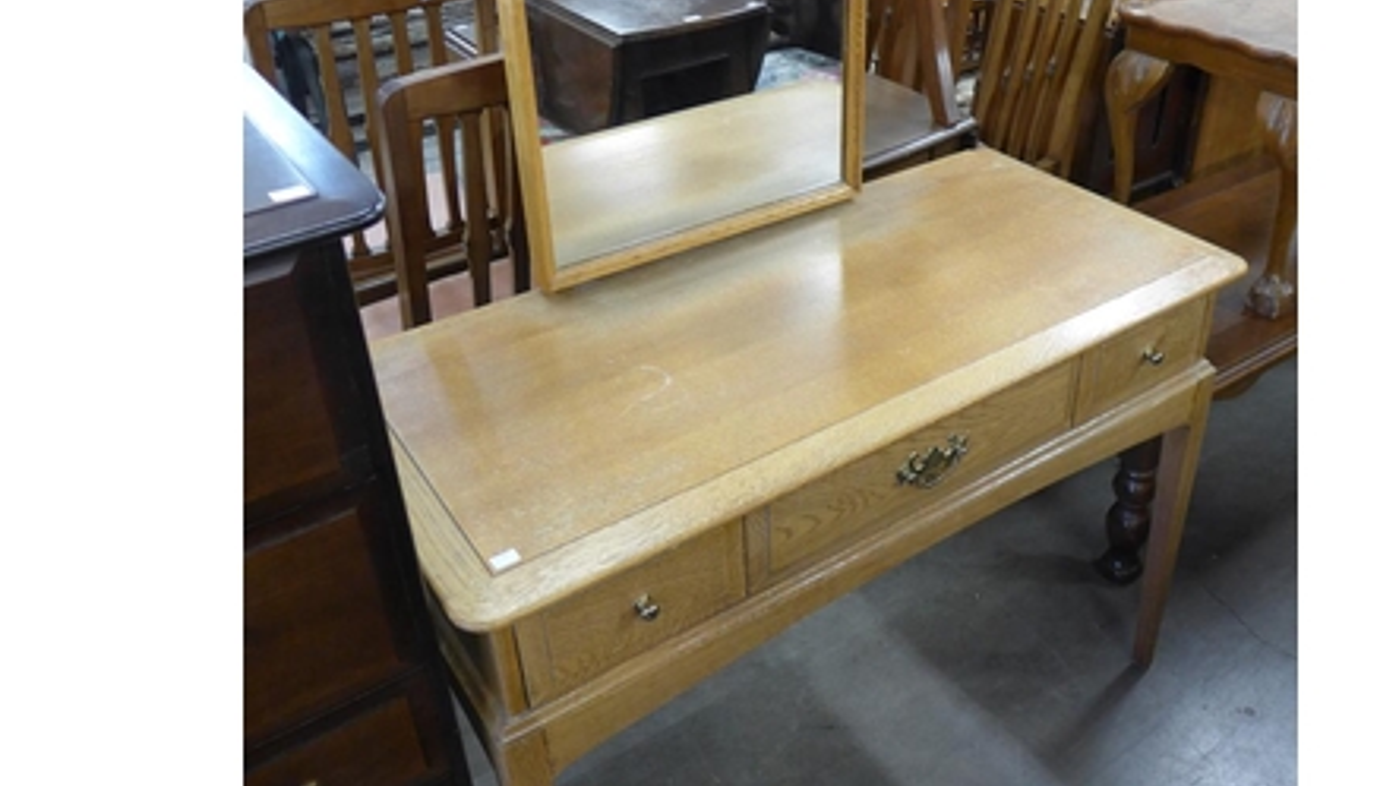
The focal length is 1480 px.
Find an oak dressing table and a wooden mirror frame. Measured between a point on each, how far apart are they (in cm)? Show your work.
Oak dressing table: at (772, 446), depth ≈ 134.2 cm
Wooden mirror frame: at (696, 124), depth ≈ 163.7 cm
Difference across the image ≈ 34.1 cm
Depth difference = 163.7 - 134.2 = 29.5 cm
Straight-line distance = √(difference across the image² + depth difference²) = √(34.1² + 29.5²) = 45.1 cm
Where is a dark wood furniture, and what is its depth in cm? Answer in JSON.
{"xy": [348, 696], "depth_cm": 122.4}
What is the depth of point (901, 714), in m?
1.957
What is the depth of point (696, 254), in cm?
162.9
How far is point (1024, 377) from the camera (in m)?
1.458
